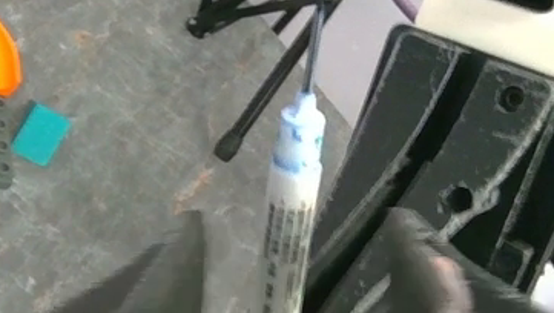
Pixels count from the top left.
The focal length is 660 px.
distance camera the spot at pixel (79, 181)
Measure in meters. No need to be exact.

0.46

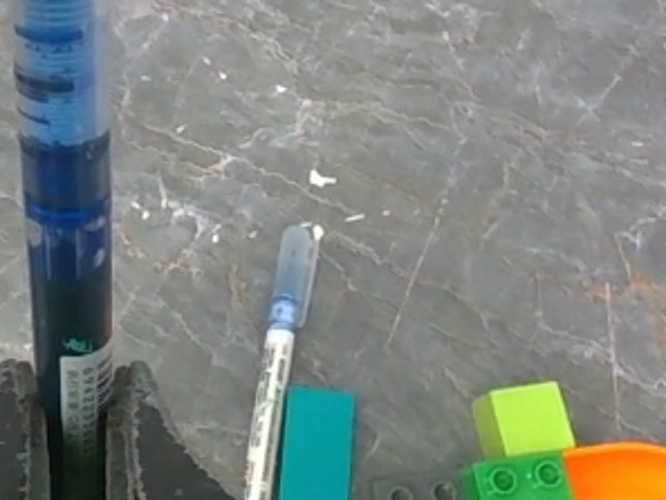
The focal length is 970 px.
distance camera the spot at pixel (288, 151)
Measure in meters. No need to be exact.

0.43

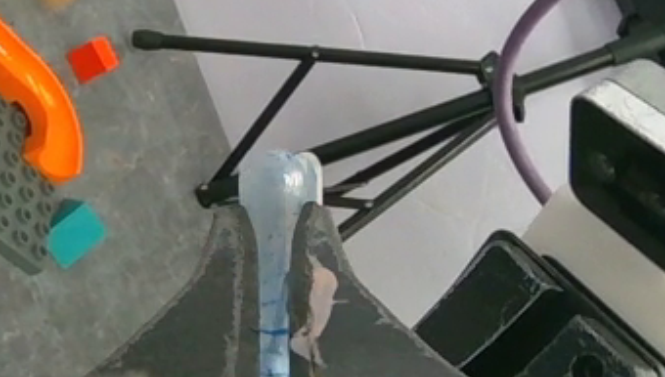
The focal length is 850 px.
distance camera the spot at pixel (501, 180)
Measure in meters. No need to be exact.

0.84

